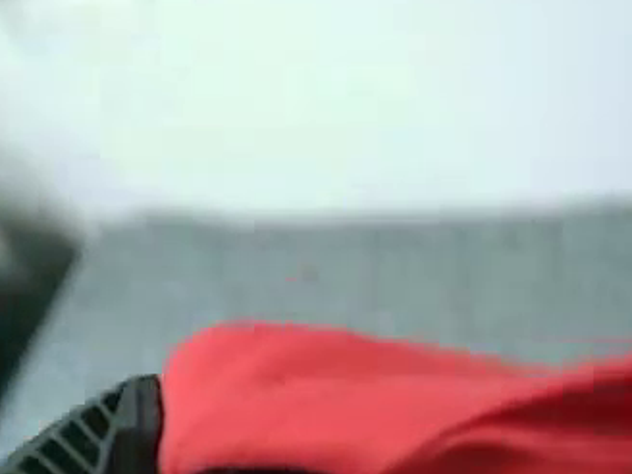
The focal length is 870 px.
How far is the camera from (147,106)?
0.573m

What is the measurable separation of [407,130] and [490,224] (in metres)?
0.083

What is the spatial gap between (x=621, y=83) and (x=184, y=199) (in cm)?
31.1

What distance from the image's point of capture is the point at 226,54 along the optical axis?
1.698 feet

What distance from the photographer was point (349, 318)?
1.798 feet

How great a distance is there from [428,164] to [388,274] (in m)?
0.074

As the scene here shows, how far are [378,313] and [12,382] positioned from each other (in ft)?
0.897

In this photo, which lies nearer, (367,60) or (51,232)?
(367,60)

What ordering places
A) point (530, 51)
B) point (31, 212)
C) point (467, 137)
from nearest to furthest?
1. point (530, 51)
2. point (467, 137)
3. point (31, 212)

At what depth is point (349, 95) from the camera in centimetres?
52.9

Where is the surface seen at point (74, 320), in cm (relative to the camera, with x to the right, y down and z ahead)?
(-17.9, 6.2, 62.8)

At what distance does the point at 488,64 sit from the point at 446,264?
0.130m

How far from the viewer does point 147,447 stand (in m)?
0.118

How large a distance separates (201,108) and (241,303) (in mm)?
133

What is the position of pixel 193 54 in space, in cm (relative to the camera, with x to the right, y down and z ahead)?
(-7.4, -11.0, 52.2)

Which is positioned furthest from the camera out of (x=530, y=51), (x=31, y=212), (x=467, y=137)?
(x=31, y=212)

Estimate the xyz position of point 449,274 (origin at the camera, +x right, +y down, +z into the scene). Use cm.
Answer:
(8.2, 2.3, 55.0)

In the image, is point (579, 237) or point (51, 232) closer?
point (579, 237)

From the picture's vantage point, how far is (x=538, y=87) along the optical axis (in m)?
0.494

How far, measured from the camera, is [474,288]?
0.535 meters

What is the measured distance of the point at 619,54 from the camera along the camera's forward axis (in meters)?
0.467

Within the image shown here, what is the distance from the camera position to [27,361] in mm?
613

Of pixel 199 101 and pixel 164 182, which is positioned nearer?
pixel 199 101
